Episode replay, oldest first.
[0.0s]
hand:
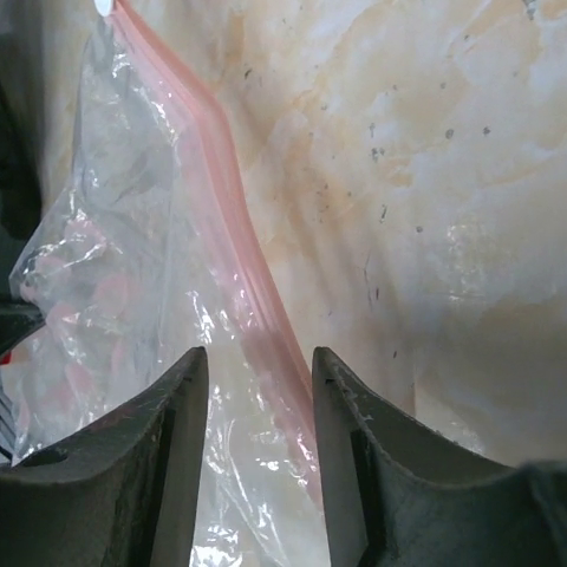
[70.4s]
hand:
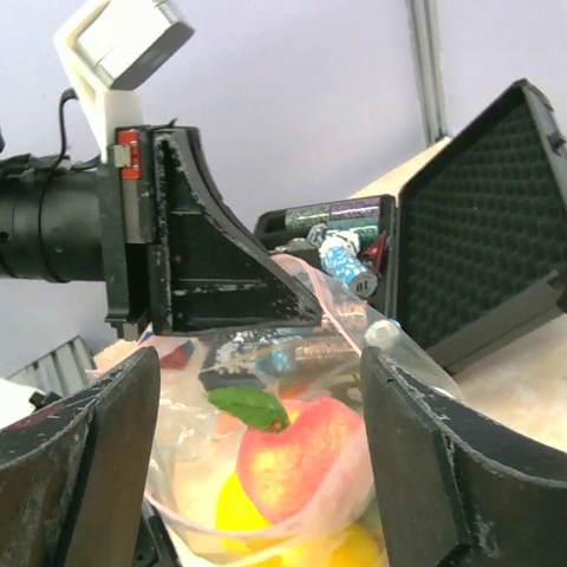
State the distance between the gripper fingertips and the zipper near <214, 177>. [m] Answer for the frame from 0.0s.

Roughly 0.088 m.

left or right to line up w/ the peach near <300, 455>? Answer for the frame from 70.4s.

Right, I think.

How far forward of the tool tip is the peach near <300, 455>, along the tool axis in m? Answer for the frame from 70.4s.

0.023 m in the pointing direction.

